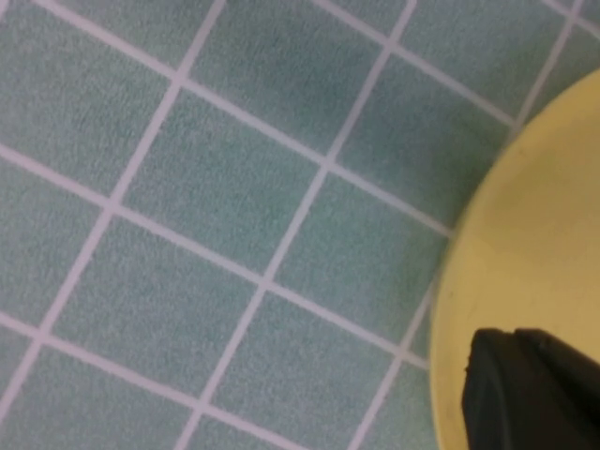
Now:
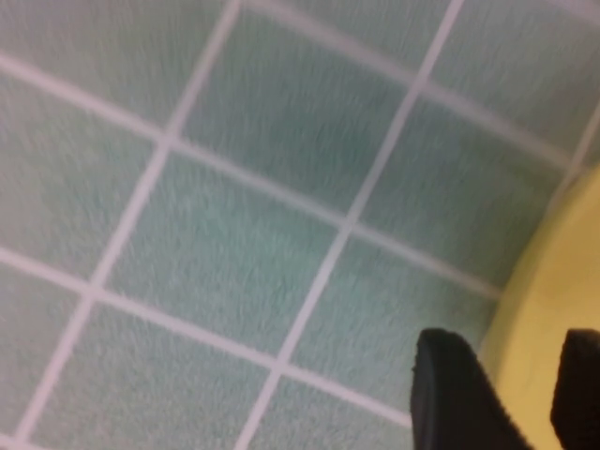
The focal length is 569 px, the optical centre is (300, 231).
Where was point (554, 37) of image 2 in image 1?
[506, 20]
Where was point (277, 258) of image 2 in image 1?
[267, 188]
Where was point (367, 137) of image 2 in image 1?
[348, 91]
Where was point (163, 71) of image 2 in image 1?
[180, 23]
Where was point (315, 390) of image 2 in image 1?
[292, 302]
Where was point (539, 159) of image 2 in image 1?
[489, 120]
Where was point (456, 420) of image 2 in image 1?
on the gripper
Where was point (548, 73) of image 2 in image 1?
[500, 49]
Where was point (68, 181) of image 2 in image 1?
[94, 110]
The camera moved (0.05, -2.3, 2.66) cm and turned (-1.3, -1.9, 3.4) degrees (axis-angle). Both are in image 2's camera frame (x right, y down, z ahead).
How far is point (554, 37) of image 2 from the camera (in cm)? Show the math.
In image 1: (506, 20)
Lens distortion: small
With the camera's turn undone = (506, 20) rotated by (1.3, 1.9, -3.4) degrees = (516, -10)
Disparity in y = -10 − 37 = -47 px
Pixels from centre = -10 − 231 = -241 px
Depth = (focal length × move down − pixels from centre × move ahead) ÷ disparity = (569 × (-2.3) − (-241) × 2.66) ÷ (-47) = (-1308.7 − (-641.06)) ÷ (-47) = -667.64 ÷ (-47) = 14.2 cm
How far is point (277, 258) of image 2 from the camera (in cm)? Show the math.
In image 1: (267, 188)
Lens distortion: small
With the camera's turn undone = (267, 188) rotated by (1.3, 1.9, -3.4) degrees = (283, 177)
Disparity in y = 177 − 258 = -81 px
Pixels from centre = 177 − 231 = -54 px
Depth = (focal length × move down − pixels from centre × move ahead) ÷ disparity = (569 × (-2.3) − (-54) × 2.66) ÷ (-81) = (-1308.7 − (-143.64)) ÷ (-81) = -1165.06 ÷ (-81) = 14.4 cm
